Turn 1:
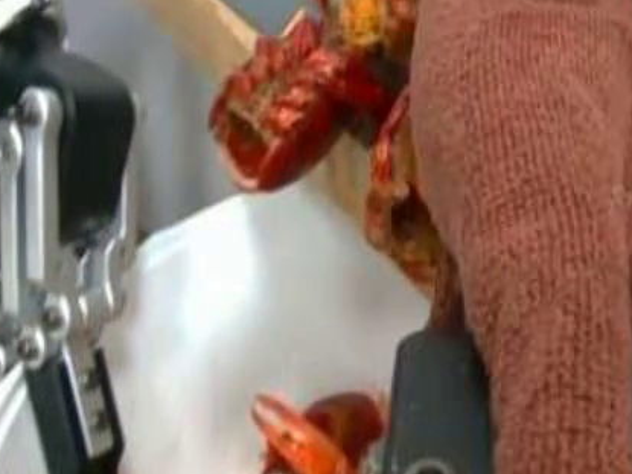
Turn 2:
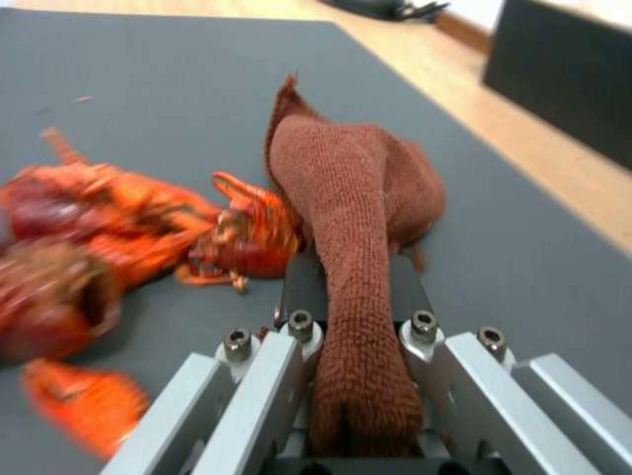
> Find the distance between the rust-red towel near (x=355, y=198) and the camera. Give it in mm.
111 millimetres
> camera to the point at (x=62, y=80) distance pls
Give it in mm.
253 millimetres
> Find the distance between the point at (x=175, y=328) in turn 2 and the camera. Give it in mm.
137 millimetres
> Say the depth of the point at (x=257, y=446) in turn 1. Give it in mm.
299 millimetres
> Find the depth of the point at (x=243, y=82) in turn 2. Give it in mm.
313 millimetres
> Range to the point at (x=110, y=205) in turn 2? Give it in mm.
151 millimetres
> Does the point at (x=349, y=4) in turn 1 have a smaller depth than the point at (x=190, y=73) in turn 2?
yes
